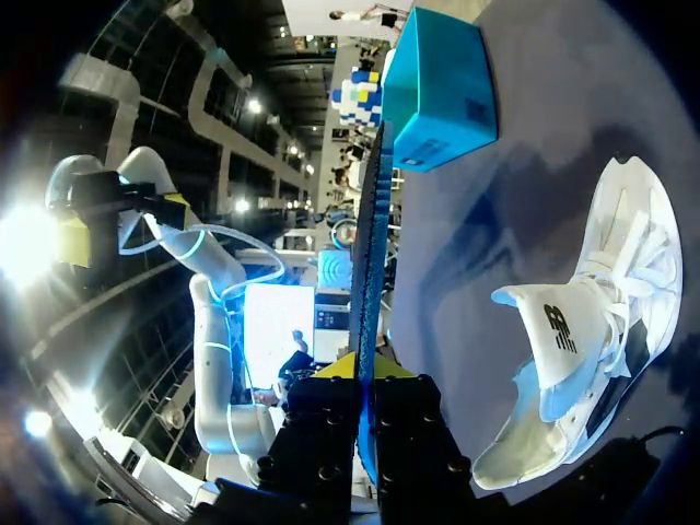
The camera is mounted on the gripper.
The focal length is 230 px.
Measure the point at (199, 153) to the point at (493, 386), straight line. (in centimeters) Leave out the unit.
631.4

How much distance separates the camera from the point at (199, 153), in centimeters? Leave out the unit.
396.2

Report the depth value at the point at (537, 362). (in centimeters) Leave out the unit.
6.0

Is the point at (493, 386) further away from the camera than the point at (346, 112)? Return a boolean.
false

